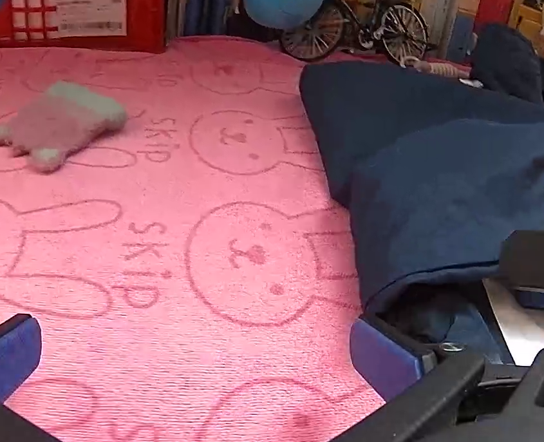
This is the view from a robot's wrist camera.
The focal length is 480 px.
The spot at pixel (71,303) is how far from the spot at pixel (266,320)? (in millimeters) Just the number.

75

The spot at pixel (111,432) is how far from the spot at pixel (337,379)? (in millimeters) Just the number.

80

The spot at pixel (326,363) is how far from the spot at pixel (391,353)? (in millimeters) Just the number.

61

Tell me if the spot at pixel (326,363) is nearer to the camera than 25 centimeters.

Yes

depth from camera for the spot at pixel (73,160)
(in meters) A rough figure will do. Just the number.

0.24

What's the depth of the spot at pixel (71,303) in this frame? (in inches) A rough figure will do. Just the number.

7

